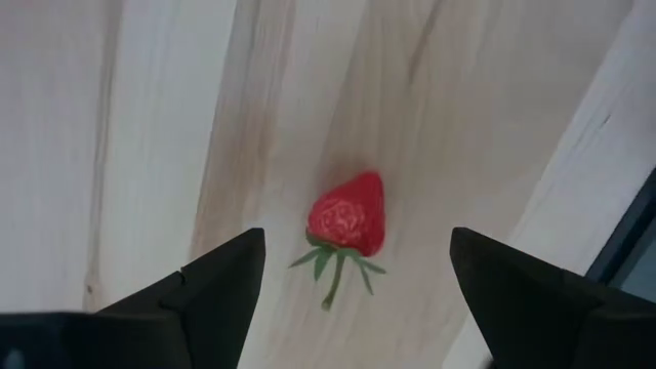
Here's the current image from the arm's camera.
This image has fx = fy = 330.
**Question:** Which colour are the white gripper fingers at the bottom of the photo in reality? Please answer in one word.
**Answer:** Black.

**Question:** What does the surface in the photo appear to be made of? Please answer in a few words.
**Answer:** Light wood, or a wood-effect material.

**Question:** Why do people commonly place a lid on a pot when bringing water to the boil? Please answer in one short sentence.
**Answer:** A lid traps heat, so the water boils sooner.

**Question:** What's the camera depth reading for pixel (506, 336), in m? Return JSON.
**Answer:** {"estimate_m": 0.079}

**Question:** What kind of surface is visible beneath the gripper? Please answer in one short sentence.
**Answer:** It is a light-coloured surface with a wood grain.

